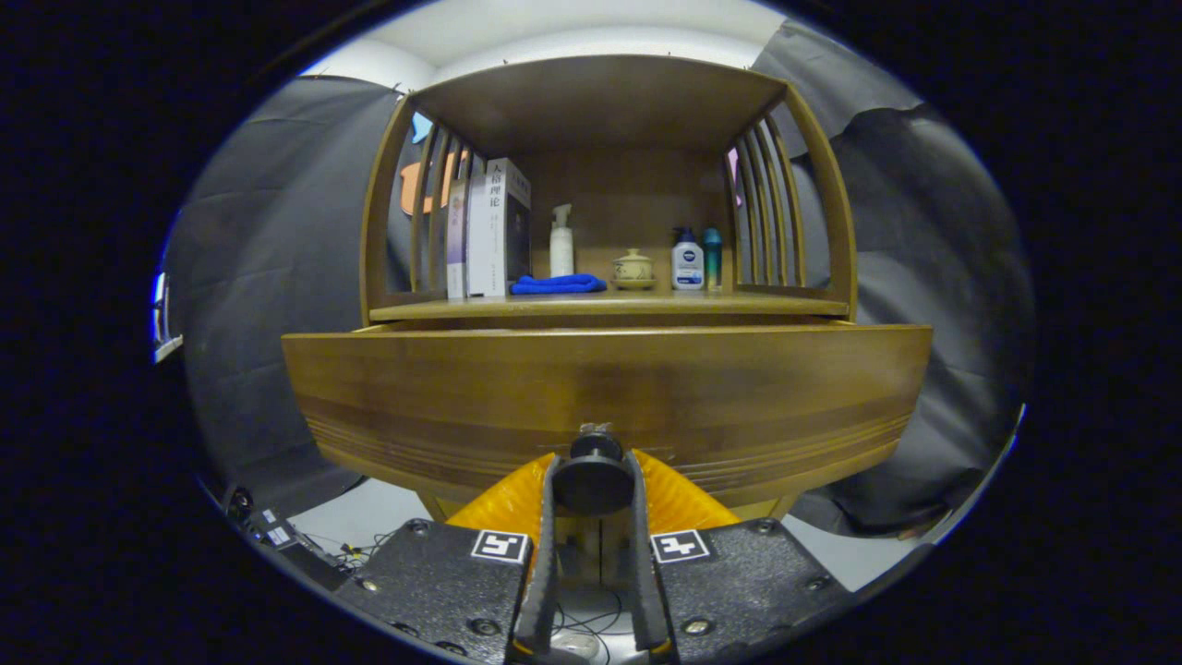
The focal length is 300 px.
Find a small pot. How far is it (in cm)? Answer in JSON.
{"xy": [633, 266], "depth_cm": 50.8}
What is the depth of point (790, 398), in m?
0.137
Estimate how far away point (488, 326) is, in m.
0.274
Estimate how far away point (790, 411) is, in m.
0.139
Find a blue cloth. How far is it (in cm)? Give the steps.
Location: (576, 283)
Edge pixels: (512, 285), (605, 283)
Apparent size = sqrt((605 - 512)^2 + (285 - 283)^2) = 93 px
True size ≈ 14.7 cm
Distance from the camera = focal length * true size / apparent size = 300 * 14.7 / 93 = 47.4 cm
